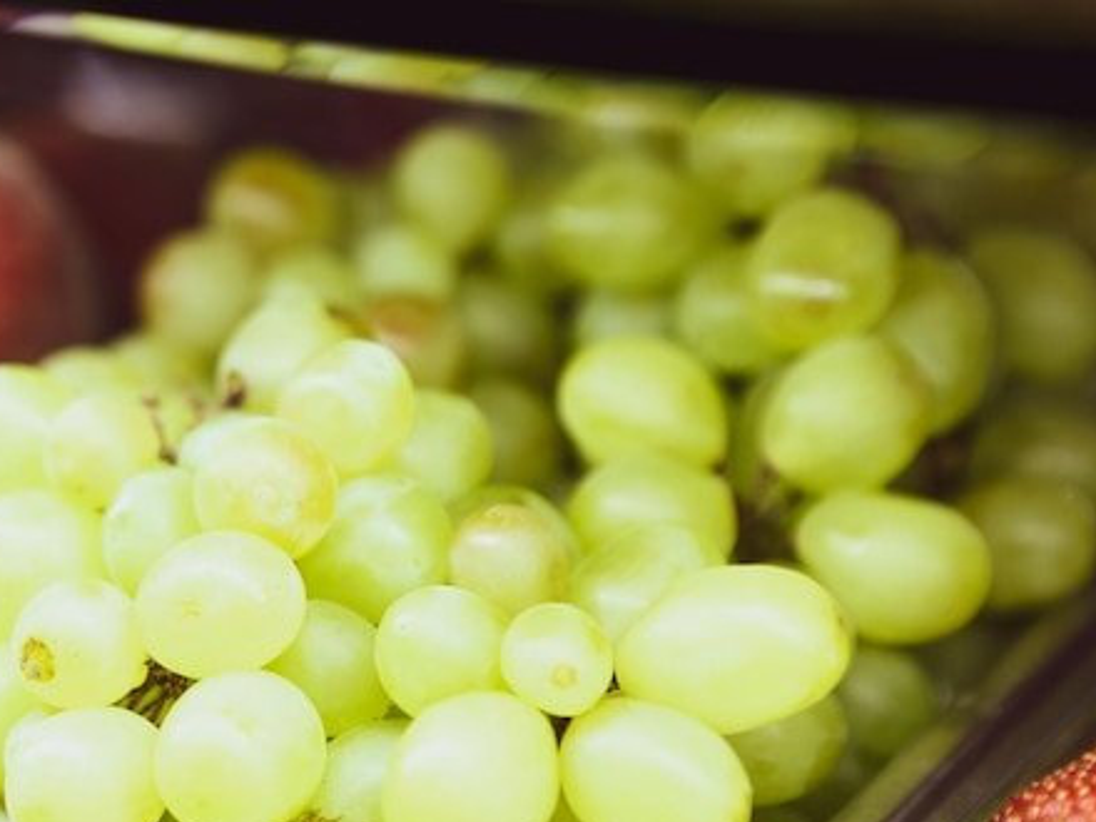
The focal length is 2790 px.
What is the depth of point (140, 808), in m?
0.308
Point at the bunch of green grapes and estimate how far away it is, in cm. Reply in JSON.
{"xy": [499, 521], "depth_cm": 32.7}
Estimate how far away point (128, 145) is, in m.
0.457
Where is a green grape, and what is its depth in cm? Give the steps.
Position in the image: (736, 646)
Edges: (616, 658), (848, 633)
Apparent size = √((848 − 616)² + (658 − 633)²) = 233 px
Physical size ≈ 2.6 cm
Depth = focal length × physical size / apparent size = 2790 × 2.6 / 233 = 31.1 cm
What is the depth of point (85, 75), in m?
0.444
